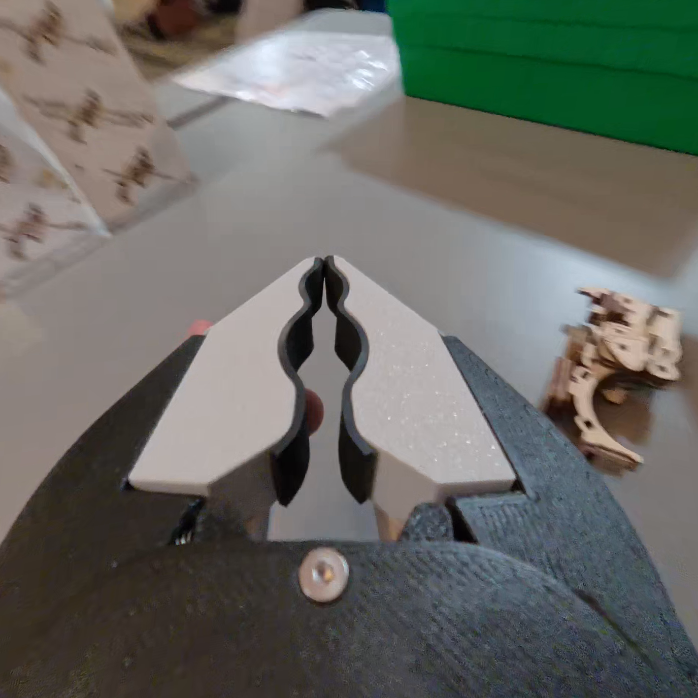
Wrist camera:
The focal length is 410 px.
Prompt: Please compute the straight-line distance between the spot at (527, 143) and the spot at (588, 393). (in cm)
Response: About 23.8cm, straight-line.

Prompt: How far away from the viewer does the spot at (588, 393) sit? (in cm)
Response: Approximately 17.3cm.

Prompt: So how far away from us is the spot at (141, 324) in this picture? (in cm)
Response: I'd estimate 25.6cm.

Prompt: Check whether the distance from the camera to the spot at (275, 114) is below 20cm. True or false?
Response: False.

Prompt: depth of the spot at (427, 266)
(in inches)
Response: Approximately 10.0in.

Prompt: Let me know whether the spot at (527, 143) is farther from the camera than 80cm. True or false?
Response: False.

